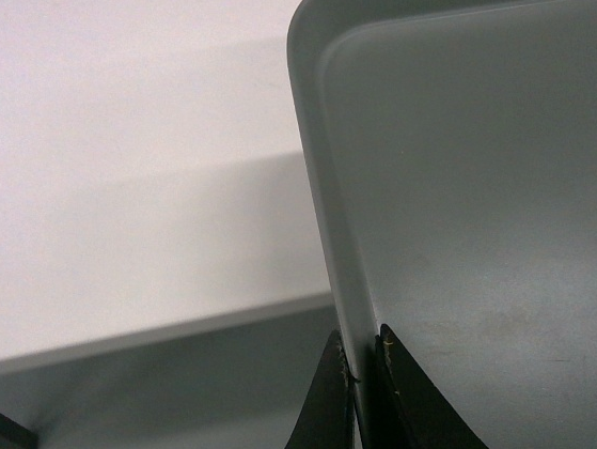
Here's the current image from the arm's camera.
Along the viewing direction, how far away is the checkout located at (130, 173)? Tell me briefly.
The distance between the lens and the checkout located at (130, 173) is 25.2 centimeters.
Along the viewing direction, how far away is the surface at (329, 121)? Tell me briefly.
The distance between the lens and the surface at (329, 121) is 13.6 centimeters.
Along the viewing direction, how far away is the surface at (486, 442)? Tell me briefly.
The distance between the lens and the surface at (486, 442) is 9.1 centimeters.
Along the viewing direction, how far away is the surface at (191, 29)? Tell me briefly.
The distance between the lens and the surface at (191, 29) is 31.2 centimeters.
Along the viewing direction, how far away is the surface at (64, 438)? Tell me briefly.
The distance between the lens and the surface at (64, 438) is 85.2 centimeters.
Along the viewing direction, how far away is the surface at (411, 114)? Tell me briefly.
The distance between the lens and the surface at (411, 114) is 13.5 centimeters.
